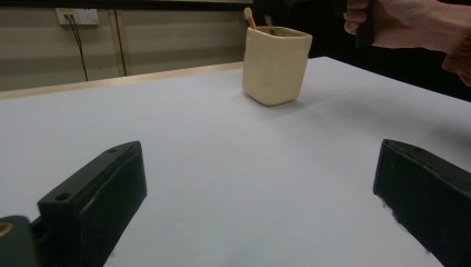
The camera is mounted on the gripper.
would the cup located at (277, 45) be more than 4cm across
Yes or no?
yes
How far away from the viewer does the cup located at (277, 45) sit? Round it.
0.34m
